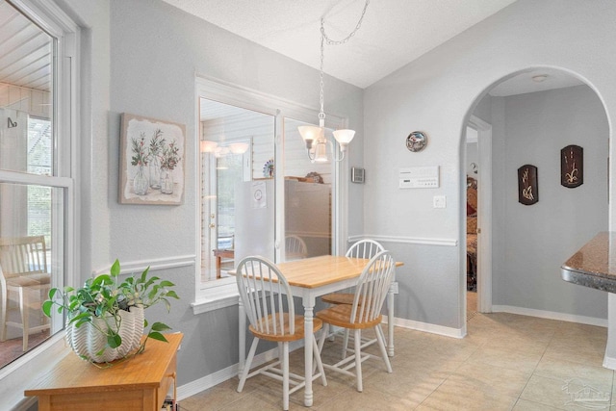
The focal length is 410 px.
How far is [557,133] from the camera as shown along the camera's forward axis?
4344mm

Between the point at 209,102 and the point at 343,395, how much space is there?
217 cm

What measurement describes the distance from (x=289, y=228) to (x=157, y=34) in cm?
183

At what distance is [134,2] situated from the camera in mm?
2344

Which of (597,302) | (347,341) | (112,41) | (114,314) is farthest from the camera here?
(597,302)

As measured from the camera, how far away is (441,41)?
3838 millimetres

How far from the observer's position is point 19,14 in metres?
1.53

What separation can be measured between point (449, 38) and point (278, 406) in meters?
3.40

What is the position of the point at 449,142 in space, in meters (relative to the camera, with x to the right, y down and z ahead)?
(1.32, -0.58, 3.81)

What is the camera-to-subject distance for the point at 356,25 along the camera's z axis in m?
3.25

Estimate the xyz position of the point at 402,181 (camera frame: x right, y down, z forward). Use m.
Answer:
(0.95, -0.24, 4.11)

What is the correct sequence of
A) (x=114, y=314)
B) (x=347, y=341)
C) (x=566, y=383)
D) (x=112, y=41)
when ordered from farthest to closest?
(x=347, y=341) → (x=566, y=383) → (x=112, y=41) → (x=114, y=314)

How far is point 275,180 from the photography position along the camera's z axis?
3.46 meters

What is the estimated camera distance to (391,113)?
420 centimetres

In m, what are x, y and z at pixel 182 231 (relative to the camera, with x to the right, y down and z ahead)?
(-0.80, 0.17, 2.62)

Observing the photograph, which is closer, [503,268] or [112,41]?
[112,41]

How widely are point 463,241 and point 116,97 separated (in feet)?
10.2

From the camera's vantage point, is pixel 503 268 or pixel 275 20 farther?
pixel 503 268

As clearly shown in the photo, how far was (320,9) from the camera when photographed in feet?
9.54

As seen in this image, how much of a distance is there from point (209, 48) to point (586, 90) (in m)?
3.75

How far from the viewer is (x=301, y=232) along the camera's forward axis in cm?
375

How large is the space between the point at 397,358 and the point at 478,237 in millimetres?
2062

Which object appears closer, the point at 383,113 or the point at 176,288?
the point at 176,288
